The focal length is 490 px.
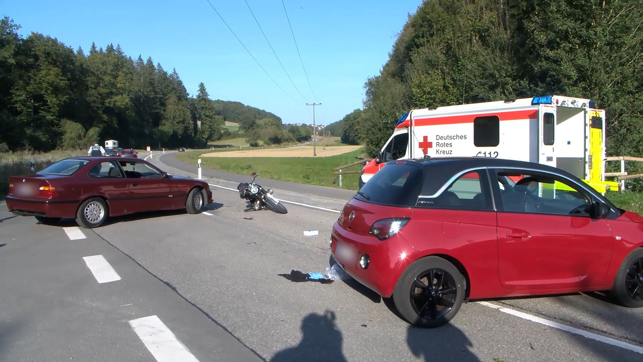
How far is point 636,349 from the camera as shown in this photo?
4289mm

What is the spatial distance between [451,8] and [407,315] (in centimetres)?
3718

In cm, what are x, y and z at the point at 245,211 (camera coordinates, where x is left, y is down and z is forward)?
(203, 82, 1309)

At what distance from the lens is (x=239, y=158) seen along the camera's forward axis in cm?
6366

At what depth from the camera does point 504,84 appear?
26.5 m

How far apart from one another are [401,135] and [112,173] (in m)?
8.10

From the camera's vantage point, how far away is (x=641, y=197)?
13.2 m

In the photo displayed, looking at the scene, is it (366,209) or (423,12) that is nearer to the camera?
(366,209)

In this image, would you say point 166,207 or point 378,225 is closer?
point 378,225

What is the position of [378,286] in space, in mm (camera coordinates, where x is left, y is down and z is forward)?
(-561, 1044, 4820)

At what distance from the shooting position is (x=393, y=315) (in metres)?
5.16

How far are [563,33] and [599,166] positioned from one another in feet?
38.2

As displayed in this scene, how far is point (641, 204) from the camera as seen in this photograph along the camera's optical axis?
467 inches

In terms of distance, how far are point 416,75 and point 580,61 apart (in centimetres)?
1558

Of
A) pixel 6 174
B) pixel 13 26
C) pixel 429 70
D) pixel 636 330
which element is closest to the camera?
pixel 636 330

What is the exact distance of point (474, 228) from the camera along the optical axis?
487cm

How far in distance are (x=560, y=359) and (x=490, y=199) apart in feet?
5.40

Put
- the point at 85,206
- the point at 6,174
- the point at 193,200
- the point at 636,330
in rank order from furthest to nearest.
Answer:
the point at 6,174, the point at 193,200, the point at 85,206, the point at 636,330

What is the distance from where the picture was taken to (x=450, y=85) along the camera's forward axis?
102 feet

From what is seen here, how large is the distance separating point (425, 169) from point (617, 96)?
18.9m

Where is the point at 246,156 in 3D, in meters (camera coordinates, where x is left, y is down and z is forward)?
(11.39, -3.73, 73.88)

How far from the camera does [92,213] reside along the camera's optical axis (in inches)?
405

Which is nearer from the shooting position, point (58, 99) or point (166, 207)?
point (166, 207)
